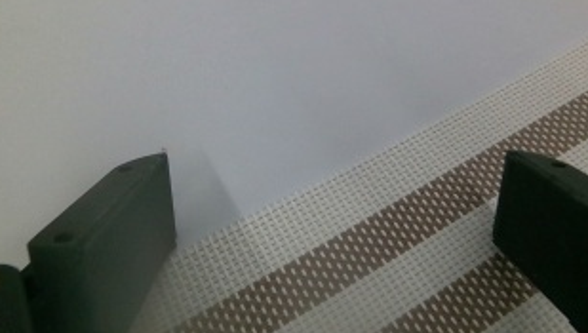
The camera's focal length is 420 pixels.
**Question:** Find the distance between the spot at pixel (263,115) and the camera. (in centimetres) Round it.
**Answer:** 12 centimetres

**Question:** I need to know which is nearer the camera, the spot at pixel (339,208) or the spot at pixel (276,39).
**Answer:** The spot at pixel (339,208)

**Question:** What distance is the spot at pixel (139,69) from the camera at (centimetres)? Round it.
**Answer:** 13 centimetres

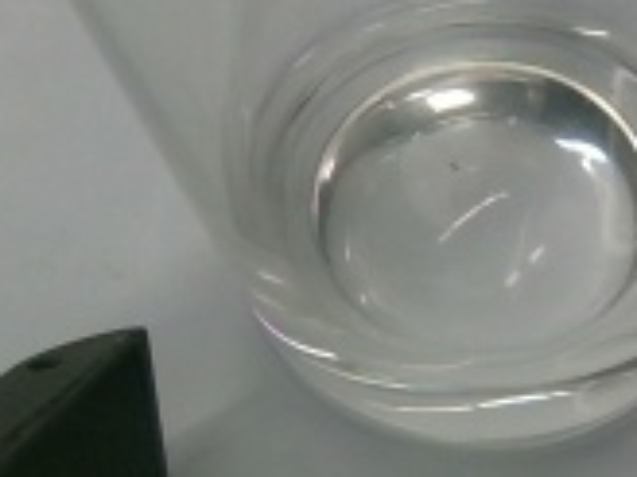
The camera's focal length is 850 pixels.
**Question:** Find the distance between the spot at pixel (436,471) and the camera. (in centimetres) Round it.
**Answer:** 10 centimetres

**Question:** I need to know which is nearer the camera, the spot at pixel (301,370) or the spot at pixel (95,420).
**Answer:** The spot at pixel (95,420)

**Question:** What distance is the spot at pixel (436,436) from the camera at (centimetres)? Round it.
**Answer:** 10 centimetres

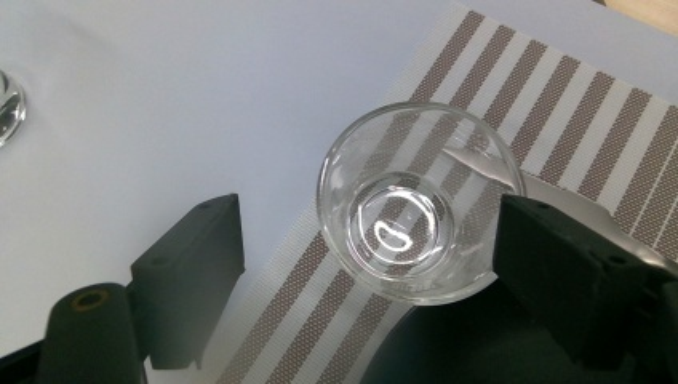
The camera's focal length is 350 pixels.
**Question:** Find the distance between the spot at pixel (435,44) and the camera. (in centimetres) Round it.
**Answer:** 23 centimetres

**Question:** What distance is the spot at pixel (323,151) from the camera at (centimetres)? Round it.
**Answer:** 22 centimetres

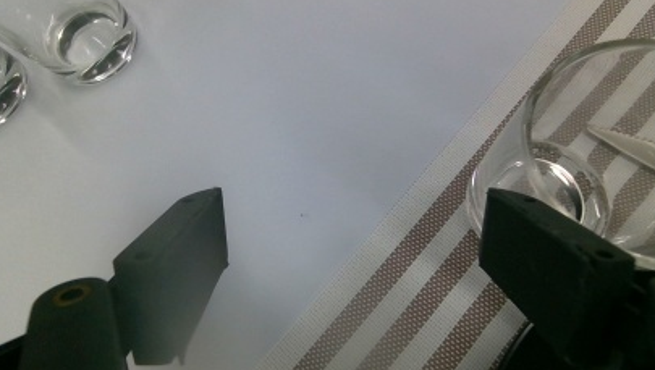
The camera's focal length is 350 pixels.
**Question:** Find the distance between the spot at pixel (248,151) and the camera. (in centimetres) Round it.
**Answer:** 21 centimetres

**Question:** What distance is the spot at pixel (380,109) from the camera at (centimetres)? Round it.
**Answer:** 21 centimetres

